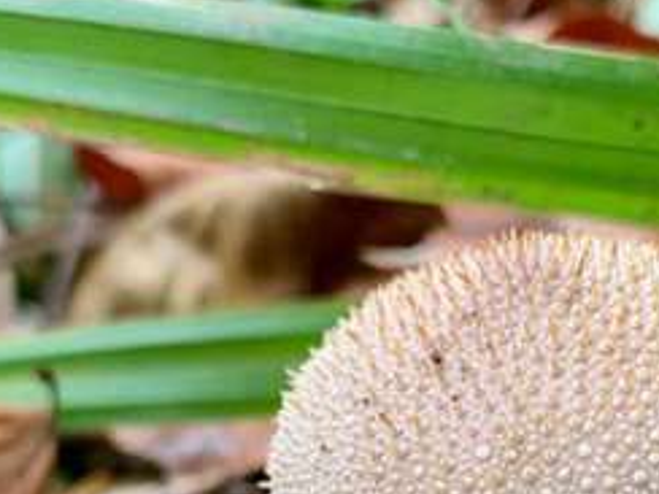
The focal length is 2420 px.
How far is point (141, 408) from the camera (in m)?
0.220
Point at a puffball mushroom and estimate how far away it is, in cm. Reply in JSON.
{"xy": [552, 481], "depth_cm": 15.9}
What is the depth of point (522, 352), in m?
0.162
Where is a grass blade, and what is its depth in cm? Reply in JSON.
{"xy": [106, 368], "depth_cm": 22.2}
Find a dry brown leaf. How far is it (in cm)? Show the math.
Position in the image: (239, 244)
Edge pixels: (82, 276), (436, 211)
Span in pixels = sqrt((436 - 82)^2 + (276 - 211)^2) = 360 px
Physical span ≈ 3.6 cm
Distance from the camera = focal length * physical span / span in pixels = 2420 * 3.6 / 360 = 24.2 cm
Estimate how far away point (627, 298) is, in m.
0.164
